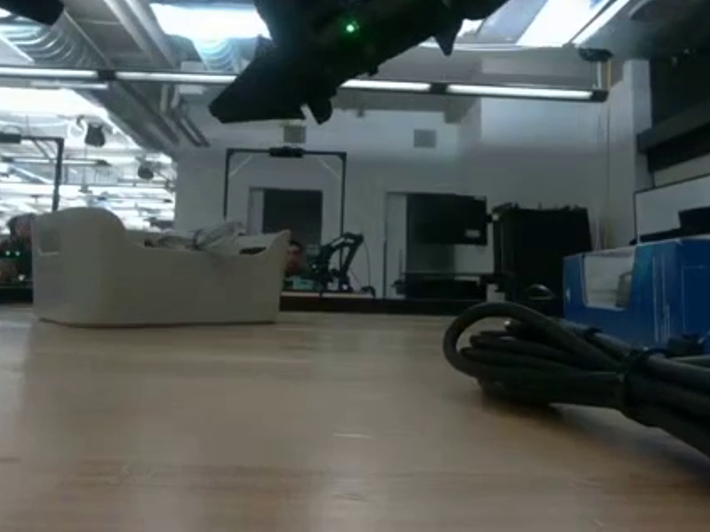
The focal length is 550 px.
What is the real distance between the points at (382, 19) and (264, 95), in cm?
11.5
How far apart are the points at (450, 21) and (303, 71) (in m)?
0.138
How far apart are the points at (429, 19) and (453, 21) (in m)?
0.019
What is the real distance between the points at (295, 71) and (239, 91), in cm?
8.0
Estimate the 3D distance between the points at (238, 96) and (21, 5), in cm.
25.6
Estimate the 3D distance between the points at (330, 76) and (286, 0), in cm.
8.0
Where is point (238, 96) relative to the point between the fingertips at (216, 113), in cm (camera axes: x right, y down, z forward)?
2.3, -0.9, -2.3
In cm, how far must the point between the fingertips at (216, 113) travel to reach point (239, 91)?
3.7
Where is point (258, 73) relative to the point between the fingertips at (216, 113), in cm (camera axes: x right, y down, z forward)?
4.1, -2.8, -2.6
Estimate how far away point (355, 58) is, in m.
0.459
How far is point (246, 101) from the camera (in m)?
0.459
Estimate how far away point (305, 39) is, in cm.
38.6
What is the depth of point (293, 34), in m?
0.387
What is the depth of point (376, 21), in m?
0.452
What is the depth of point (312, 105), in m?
0.565
